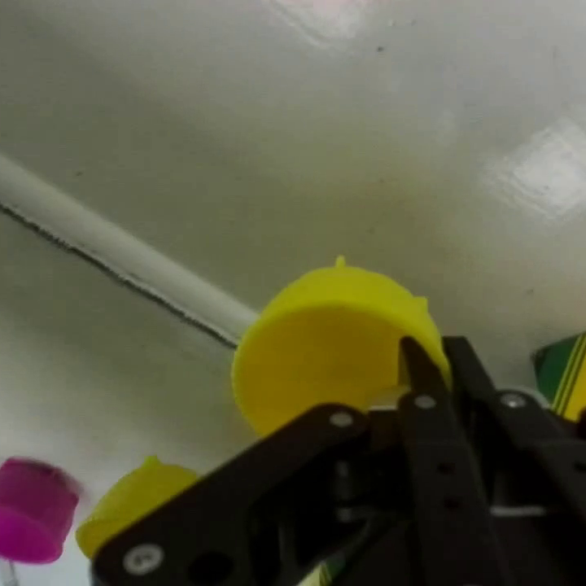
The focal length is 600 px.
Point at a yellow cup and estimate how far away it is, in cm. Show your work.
Pixel: (326, 285)
Endpoints: (231, 370), (428, 310)
Span in the image = sqrt((428 - 231)^2 + (370 - 310)^2) = 206 px
Real span ≈ 5.9 cm
Depth = focal length * real span / span in the image = 600 * 5.9 / 206 = 17.2 cm
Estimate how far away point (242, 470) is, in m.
0.104
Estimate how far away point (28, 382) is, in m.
0.278
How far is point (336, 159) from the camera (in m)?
0.191
